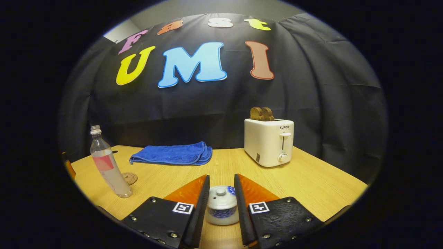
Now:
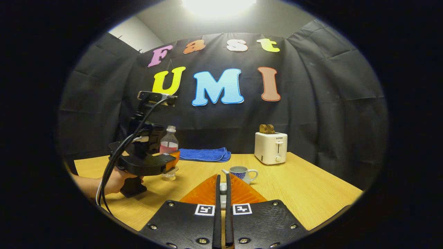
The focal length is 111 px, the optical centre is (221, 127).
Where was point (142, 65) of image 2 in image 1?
[113, 54]
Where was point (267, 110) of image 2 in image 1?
[257, 92]
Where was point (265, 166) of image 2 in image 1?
[263, 169]
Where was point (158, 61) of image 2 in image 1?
[129, 46]
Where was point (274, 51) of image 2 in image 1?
[264, 29]
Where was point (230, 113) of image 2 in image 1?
[208, 95]
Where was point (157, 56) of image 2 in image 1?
[129, 42]
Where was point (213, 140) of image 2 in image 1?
[186, 133]
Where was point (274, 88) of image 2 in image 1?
[266, 64]
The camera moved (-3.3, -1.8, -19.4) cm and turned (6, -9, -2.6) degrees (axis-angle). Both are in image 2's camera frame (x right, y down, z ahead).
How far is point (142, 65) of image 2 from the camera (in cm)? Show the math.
Same point in image 1: (113, 54)
Lens distortion: too large to triangulate
Depth by eye ≈ 77.2 cm
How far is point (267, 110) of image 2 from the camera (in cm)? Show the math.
Same point in image 1: (257, 92)
Lens distortion: too large to triangulate
Depth by eye ≈ 69.5 cm
